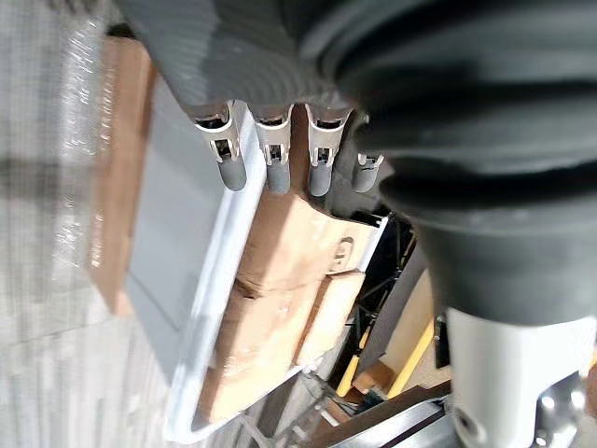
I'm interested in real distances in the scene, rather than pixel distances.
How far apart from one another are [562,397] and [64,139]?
0.71 meters

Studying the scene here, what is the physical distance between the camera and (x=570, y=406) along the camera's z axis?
6.3 cm

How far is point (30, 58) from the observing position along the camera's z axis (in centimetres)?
44.7

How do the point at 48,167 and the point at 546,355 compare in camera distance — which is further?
the point at 48,167

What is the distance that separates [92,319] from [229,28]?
2.916 feet

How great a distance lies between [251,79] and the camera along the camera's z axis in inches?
3.19

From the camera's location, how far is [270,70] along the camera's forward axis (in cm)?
7.7

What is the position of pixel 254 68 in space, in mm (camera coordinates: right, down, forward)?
(-14, -44, 77)

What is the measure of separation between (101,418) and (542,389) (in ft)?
4.03

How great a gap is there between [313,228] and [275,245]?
6.7cm

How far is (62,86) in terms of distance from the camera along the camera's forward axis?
49.2 cm

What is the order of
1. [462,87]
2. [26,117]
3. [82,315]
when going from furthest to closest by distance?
[82,315]
[26,117]
[462,87]

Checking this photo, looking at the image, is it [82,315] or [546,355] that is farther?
[82,315]

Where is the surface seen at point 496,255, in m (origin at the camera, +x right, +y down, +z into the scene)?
(0.036, 0.004, 0.054)

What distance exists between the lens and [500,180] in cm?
5.1

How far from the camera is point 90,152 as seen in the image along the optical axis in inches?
22.15

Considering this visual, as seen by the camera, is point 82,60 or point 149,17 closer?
point 149,17

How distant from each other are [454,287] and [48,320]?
870mm

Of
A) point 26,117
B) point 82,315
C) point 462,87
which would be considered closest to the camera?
point 462,87

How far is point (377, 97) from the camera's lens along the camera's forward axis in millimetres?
62

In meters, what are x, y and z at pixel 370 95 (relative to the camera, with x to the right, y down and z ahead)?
(0.014, -0.030, 0.063)

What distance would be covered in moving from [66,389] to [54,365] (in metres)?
0.11

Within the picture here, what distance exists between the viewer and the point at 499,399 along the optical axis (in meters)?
0.07
